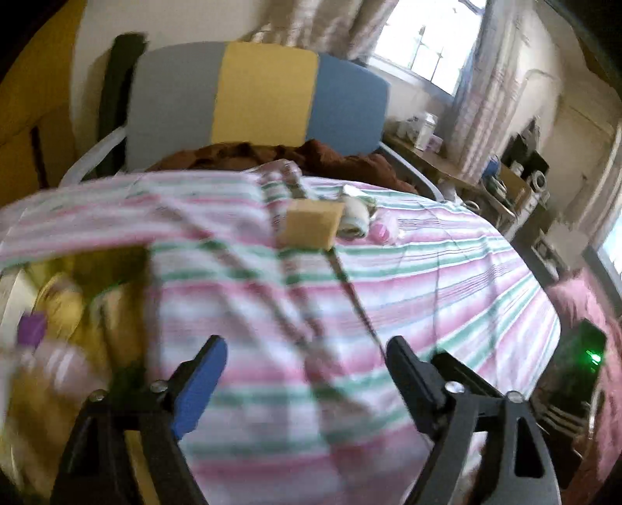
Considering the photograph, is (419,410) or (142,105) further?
(142,105)

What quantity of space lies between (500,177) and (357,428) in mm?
2482

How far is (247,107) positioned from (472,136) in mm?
1386

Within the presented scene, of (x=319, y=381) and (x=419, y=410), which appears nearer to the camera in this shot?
(x=419, y=410)

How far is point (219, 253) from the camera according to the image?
0.892ft

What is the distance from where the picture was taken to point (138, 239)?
261 millimetres

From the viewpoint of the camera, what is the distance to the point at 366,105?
86.1cm

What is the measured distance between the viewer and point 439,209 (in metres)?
0.57

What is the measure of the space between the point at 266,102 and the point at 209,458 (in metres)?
1.01

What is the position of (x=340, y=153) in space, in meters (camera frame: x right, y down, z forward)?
(0.155, -0.523, 0.965)

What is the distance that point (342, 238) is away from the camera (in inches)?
14.08

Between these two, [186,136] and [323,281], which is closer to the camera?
[323,281]

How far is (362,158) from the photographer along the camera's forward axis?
1.962 feet

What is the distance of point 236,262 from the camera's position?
0.27 m

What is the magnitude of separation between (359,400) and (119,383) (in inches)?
8.53

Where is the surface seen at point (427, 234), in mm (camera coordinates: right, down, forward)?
(260, -79, 461)

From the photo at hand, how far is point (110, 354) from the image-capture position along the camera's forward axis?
148mm

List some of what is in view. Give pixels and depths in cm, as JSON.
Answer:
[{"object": "rolled white cloth", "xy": [356, 218], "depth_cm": 34.4}, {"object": "striped cloth", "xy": [427, 280], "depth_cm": 35.3}, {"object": "open box", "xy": [127, 272], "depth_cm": 21.1}, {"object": "tan sponge block", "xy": [312, 224], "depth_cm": 29.1}]
